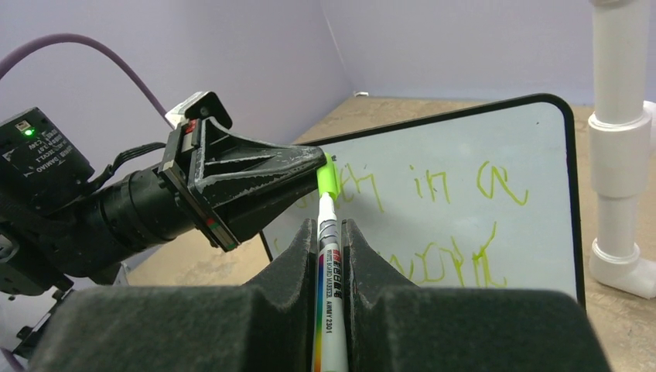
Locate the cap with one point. (326, 180)
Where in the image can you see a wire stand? I can't find the wire stand in this picture.
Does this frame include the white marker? Yes.
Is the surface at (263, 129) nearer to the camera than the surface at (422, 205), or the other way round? The surface at (422, 205).
